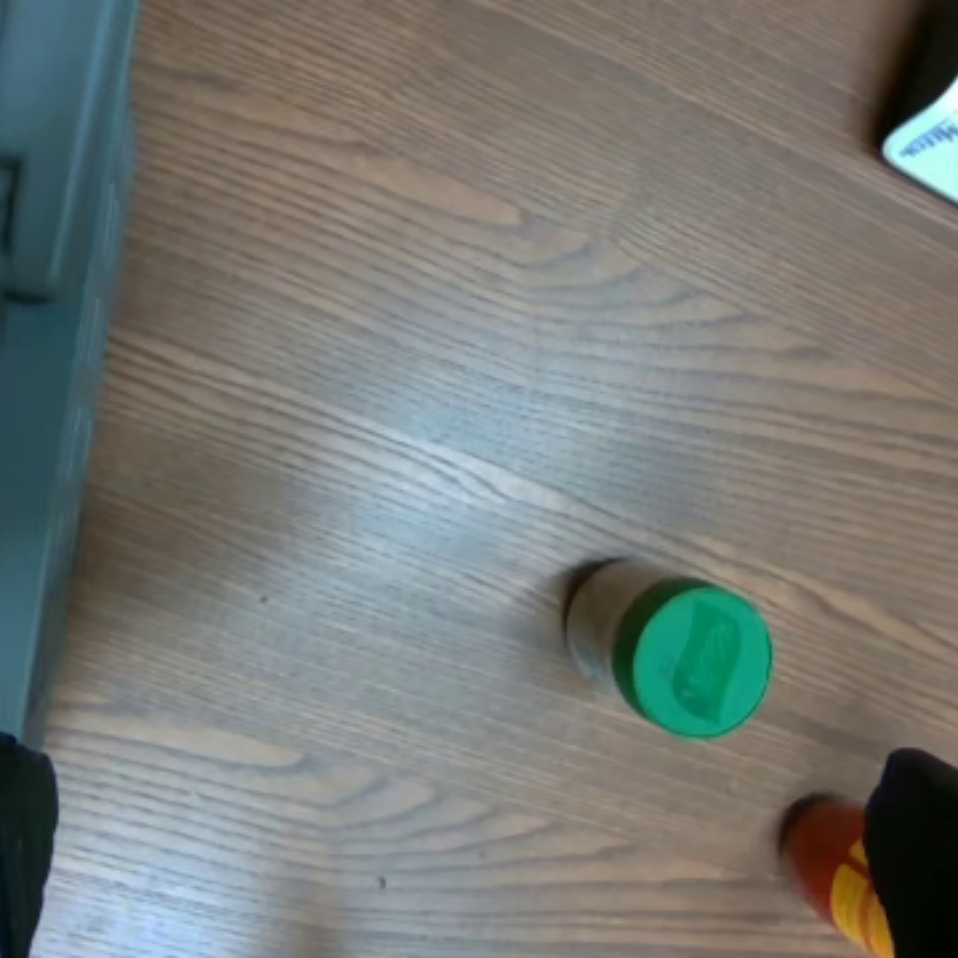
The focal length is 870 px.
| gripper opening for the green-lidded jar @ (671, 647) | 5.9cm. |
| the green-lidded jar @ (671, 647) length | 10.1cm. |
